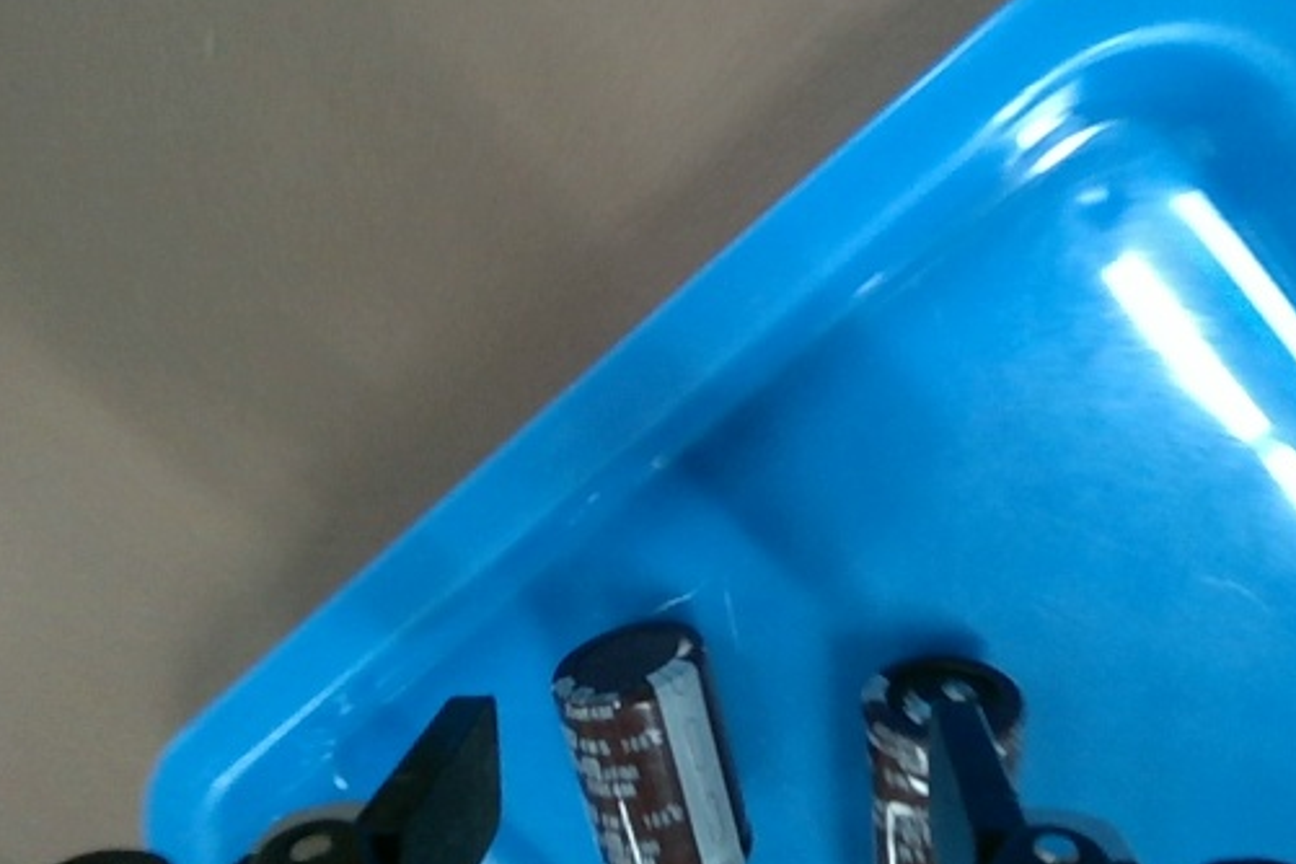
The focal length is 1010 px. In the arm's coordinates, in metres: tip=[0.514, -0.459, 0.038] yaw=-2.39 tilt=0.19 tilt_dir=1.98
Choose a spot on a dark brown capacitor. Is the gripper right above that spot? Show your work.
Dark brown capacitor: at (629, 694)
Spot straight below the gripper: (737, 645)
Error right in the picture ~ -0.018 m
Error up in the picture ~ 0.002 m
Picture right, in the arm's axes = (cos(yaw), sin(yaw)) = (cos(-2.39), sin(-2.39)) = (-0.731, -0.683)
Picture up, in the arm's axes = (-sin(yaw), cos(yaw)) = (0.683, -0.731)
Move = error right * picture right + error up * picture up = -0.018 * (-0.731, -0.683) + 0.002 * (0.683, -0.731) = (0.015, 0.011) m
New position = tip + move = (0.514, -0.459) + (0.015, 0.011) = (0.529, -0.448) m
Length of the move = sqrt(0.015**2 + 0.011**2) = 0.019 m
Lined up (within 0.02 m)? 0.019 < 0.02, so yes
